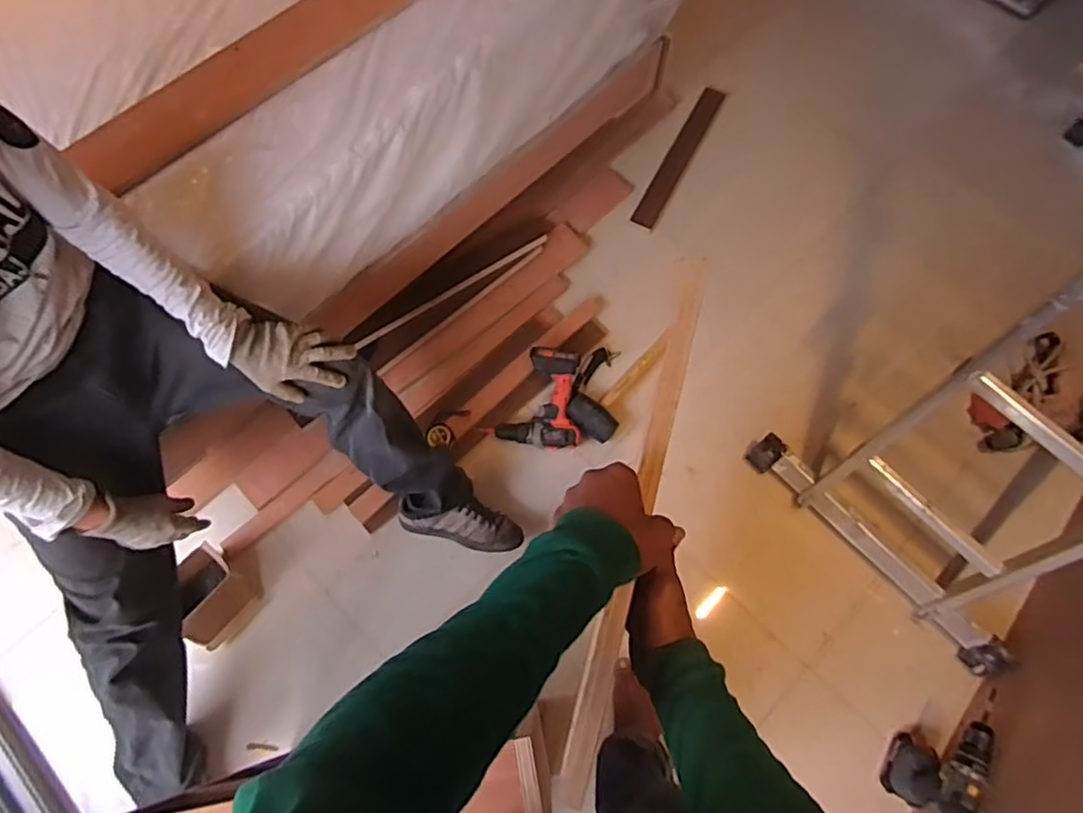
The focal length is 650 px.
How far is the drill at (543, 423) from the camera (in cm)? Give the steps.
Opposite edges: (480, 430), (579, 430)
Real size: about 22.2 cm
Apparent size = 579 - 480 = 99 px
Depth = focal length * real size / apparent size = 650 * 22.2 / 99 = 145.8 cm
